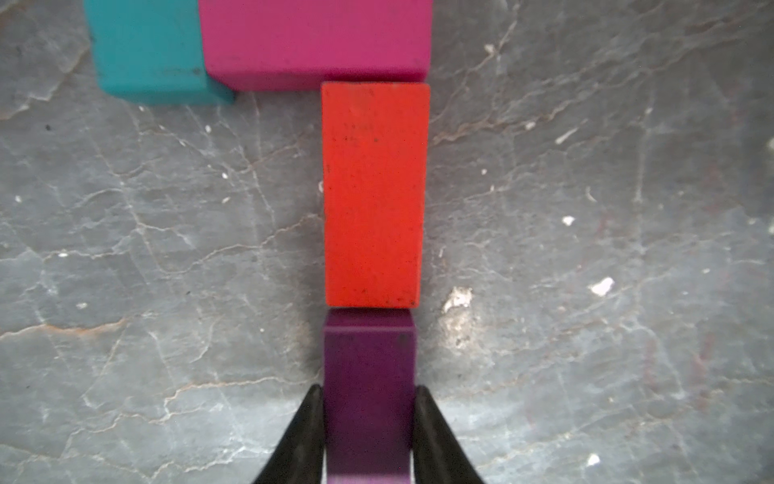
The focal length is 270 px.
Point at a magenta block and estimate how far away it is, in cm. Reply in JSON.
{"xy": [313, 41], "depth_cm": 7.0}
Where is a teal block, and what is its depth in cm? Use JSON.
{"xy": [146, 51], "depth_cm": 7.3}
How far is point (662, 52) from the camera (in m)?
0.083
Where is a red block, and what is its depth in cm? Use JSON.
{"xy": [373, 192], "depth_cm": 7.7}
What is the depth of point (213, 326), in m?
0.104
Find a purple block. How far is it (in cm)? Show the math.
Location: (368, 368)
Edges: (323, 395), (414, 396)
Size in the image = √((414 - 323)² + (396 - 395)²) = 91 px
Physical size ≈ 2.8 cm
Depth = focal length · physical size / size in the image = 270 · 2.8 / 91 = 8.3 cm
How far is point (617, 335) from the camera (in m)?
0.102
